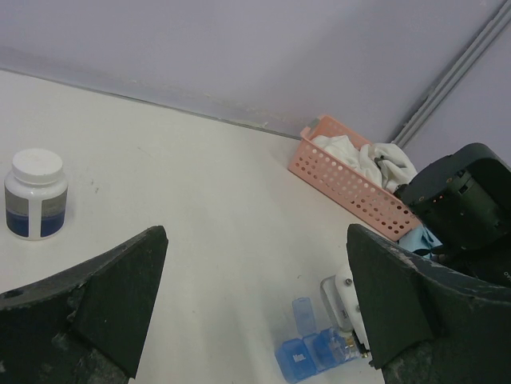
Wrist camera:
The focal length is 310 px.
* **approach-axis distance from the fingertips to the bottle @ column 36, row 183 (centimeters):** 10.6
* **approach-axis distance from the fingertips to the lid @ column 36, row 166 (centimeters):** 11.9
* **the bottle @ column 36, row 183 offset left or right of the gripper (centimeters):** 20.1 to the left
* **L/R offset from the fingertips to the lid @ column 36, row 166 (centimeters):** 20.2 to the left
